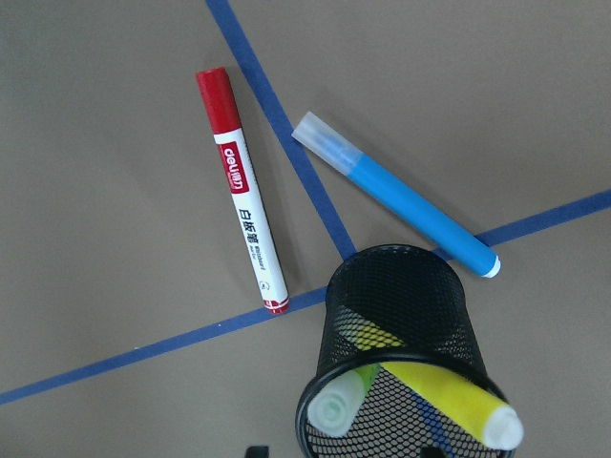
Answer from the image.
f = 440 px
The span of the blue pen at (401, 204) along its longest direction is 13.2 centimetres.
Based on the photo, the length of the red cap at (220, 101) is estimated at 3.0 centimetres.
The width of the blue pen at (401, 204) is 1.5 centimetres.
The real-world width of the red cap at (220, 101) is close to 1.5 centimetres.
